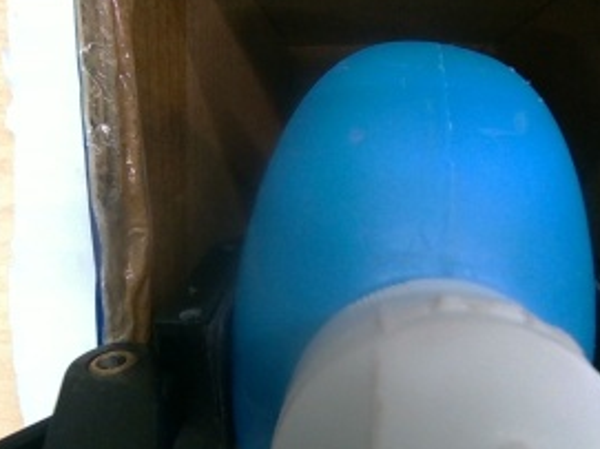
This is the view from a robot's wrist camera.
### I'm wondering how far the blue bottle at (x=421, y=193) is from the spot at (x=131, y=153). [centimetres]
4.3 centimetres

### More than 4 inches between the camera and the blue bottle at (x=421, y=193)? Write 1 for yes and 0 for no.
0

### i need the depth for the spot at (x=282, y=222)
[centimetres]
7.6 centimetres

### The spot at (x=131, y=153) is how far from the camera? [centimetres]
7.3 centimetres

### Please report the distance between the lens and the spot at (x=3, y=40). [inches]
10.0 inches

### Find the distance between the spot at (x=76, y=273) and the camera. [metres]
0.258 metres

